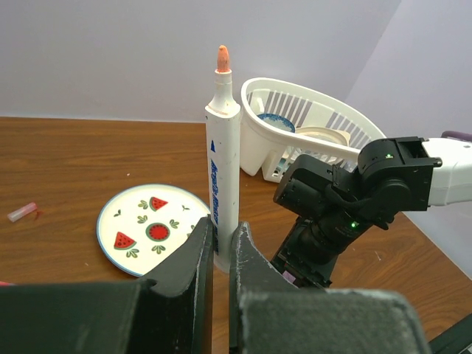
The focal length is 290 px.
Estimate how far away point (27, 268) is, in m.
0.398
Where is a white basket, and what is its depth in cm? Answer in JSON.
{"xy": [254, 133], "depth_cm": 63.2}
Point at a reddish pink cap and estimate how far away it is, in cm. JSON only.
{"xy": [22, 212], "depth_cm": 44.8}
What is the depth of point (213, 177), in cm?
11.4
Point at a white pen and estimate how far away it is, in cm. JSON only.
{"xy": [223, 169], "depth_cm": 11.0}
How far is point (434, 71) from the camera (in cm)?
77.6
